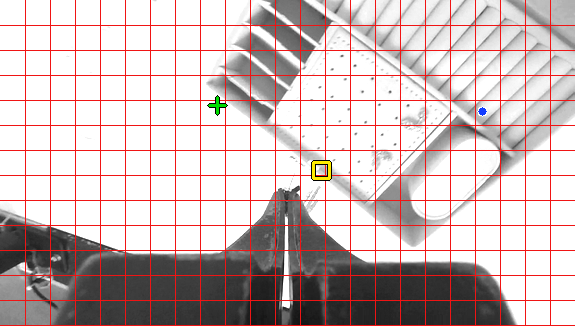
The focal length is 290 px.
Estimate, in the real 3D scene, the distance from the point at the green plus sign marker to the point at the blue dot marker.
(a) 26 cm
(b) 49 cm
(a) 26 cm
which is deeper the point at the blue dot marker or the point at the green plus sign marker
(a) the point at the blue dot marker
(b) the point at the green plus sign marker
(b) the point at the green plus sign marker
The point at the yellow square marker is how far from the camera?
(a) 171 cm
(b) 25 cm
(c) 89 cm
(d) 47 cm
(b) 25 cm
